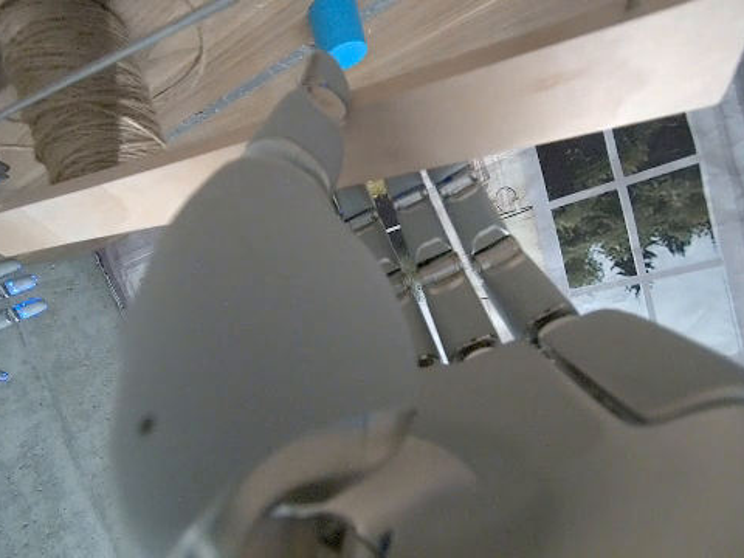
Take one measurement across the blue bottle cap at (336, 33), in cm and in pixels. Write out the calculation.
Actual size ≈ 3.9 cm
Endpoints: (313, 38), (362, 29)
Size in pixels = √((362 − 313)² + (38 − 29)²) = 50 px
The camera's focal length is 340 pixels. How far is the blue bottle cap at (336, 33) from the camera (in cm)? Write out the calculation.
Depth = focal length × actual size ÷ size in pixels = 340 × 3.9 ÷ 50 = 26.5 cm
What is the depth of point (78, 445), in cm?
81.7
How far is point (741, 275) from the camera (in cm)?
42.8
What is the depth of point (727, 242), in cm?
42.9
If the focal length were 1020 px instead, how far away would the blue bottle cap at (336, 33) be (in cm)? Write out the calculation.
Depth = focal length × actual size ÷ size in pixels = 1020 × 3.9 ÷ 50 = 79.6 cm
